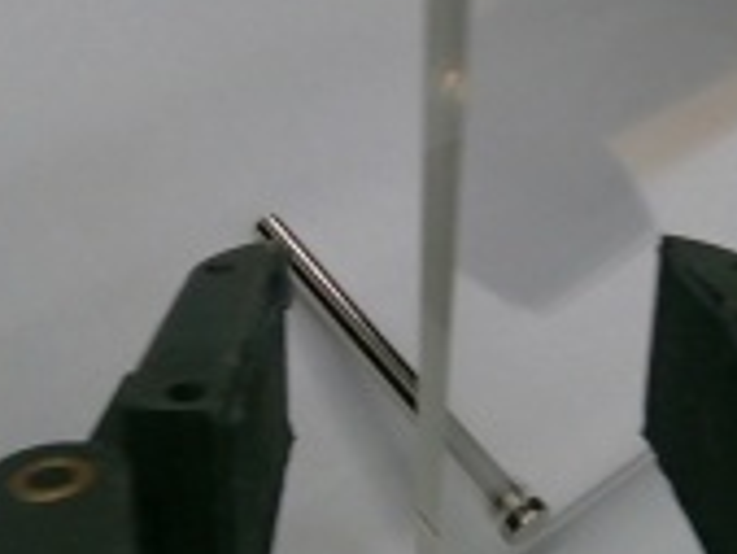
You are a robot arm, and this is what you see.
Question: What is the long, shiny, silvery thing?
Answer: It is a metal rod or pin with a wider end.

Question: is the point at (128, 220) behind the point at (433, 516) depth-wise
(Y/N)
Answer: Y

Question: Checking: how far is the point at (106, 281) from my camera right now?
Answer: Roughly 16.3 centimetres

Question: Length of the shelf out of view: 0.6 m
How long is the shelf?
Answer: The shelf is 0.6 m long.

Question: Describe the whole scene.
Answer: Two dark gripper jaws reach in from the left and right over a whitish surface. Between them, a clear panel stands with its edge facing the camera, and a shiny metal rod lies diagonally, partly seen through the panel. Soft grey shadows or reflections appear on the right.

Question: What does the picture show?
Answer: A shiny metal rod lies on a pale surface between two dark gripper fingers, partly behind a clear panel.

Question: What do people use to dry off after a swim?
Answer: A towel

